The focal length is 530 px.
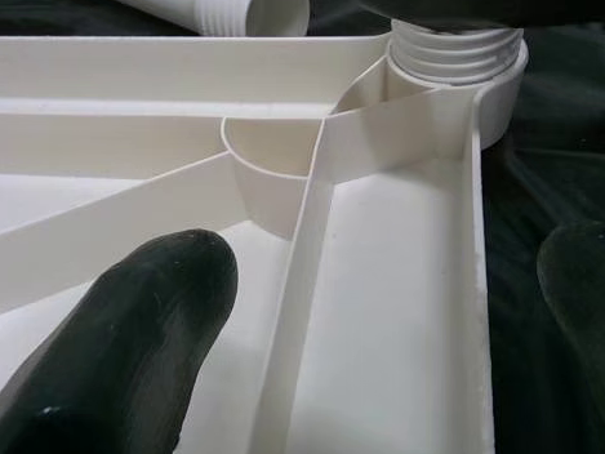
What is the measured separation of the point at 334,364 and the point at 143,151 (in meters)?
0.122

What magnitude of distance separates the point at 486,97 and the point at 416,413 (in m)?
0.102

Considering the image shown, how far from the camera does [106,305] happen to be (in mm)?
70

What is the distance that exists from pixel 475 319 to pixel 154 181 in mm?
107

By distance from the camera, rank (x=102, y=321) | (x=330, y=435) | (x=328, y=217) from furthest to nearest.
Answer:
1. (x=328, y=217)
2. (x=330, y=435)
3. (x=102, y=321)

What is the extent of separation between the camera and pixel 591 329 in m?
0.077

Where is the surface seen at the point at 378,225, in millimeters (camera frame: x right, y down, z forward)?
(26, -1, 174)

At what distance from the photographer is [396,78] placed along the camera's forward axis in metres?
0.179

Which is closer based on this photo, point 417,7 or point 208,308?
point 208,308

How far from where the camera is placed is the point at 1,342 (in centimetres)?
17.0

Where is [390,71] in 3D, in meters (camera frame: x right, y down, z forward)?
(0.031, -0.055, 0.181)

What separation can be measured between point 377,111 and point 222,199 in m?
0.062

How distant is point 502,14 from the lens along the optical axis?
0.449 feet

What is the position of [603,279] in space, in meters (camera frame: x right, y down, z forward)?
(0.046, 0.008, 0.076)

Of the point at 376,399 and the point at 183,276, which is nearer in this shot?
the point at 183,276

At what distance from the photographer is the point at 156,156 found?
0.214 m

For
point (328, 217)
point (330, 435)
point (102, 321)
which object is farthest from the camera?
point (328, 217)

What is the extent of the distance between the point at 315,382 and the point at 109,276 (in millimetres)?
79

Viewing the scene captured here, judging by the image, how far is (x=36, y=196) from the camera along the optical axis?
0.220 metres

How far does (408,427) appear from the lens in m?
0.128

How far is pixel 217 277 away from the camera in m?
0.091

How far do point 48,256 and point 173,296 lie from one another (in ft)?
0.377

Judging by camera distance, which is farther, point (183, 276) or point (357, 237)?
point (357, 237)
